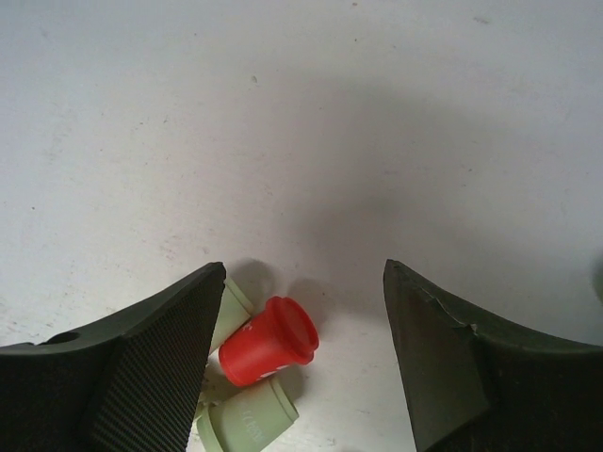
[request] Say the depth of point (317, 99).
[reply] About 21.0 centimetres
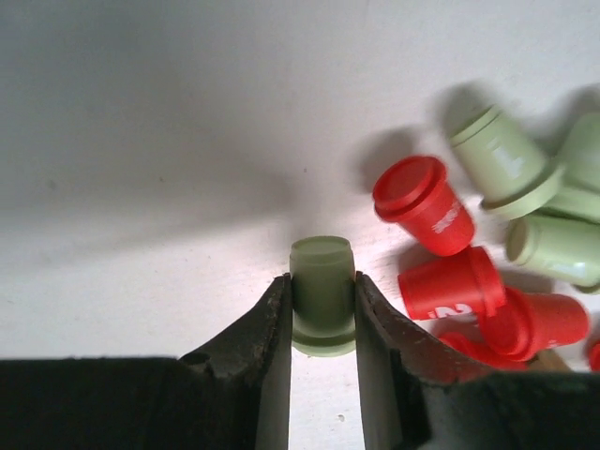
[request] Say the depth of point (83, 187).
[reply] About 18.5 centimetres
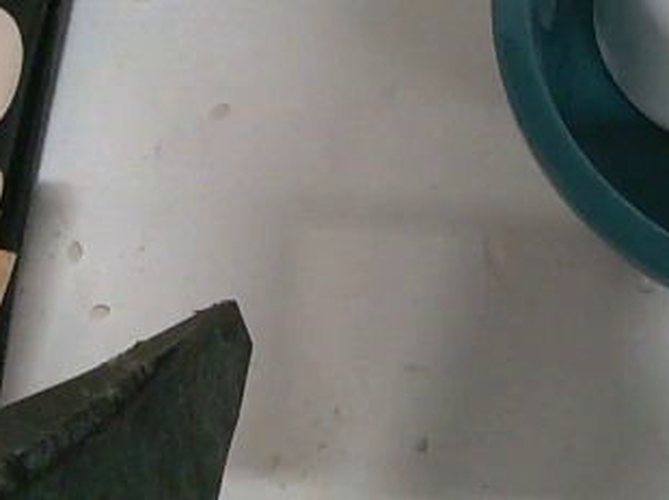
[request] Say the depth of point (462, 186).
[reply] About 18.2 centimetres
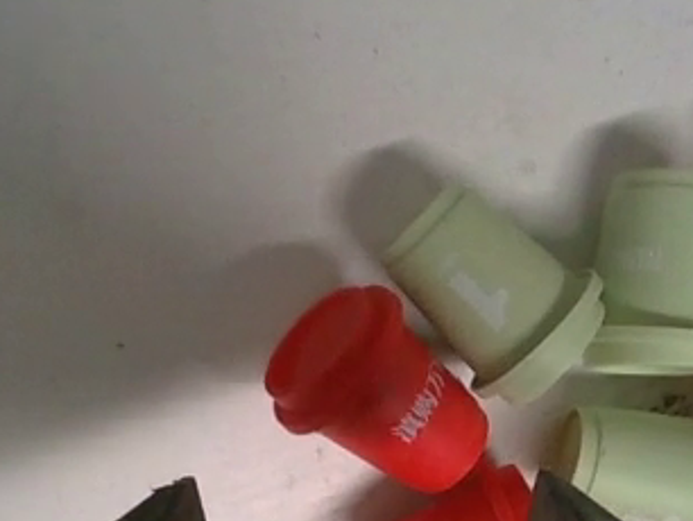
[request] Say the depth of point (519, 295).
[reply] About 18.6 centimetres
